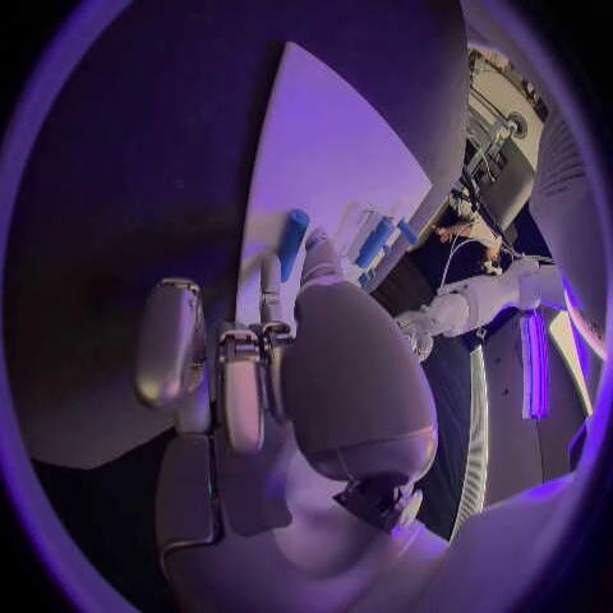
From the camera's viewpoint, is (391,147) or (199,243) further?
(391,147)

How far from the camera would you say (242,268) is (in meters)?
0.122

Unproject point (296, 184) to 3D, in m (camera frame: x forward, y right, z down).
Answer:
(0.100, -0.003, -0.062)

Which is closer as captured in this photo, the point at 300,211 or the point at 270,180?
the point at 270,180

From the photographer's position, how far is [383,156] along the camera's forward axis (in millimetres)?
126

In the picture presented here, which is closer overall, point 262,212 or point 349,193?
point 262,212

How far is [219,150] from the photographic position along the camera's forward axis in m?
0.061

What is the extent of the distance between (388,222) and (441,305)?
30.7 cm

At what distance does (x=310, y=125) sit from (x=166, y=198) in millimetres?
79

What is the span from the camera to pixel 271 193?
9.3cm

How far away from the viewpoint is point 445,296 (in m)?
0.349

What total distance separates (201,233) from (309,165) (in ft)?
0.238

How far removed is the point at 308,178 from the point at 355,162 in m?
0.046

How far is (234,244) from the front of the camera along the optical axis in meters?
0.106

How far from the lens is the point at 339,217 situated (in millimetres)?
157

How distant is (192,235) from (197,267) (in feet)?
0.069

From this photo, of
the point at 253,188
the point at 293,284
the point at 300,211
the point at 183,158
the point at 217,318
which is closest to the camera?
the point at 183,158

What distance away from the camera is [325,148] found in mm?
91

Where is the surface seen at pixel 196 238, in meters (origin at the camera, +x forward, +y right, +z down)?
(0.084, -0.060, -0.030)

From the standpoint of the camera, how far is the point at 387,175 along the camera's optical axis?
0.152 m

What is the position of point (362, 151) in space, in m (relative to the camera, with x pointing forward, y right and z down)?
(0.108, 0.046, -0.095)

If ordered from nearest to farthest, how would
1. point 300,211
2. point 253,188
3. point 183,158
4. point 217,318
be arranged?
point 183,158
point 253,188
point 300,211
point 217,318

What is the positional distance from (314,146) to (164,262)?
0.103m
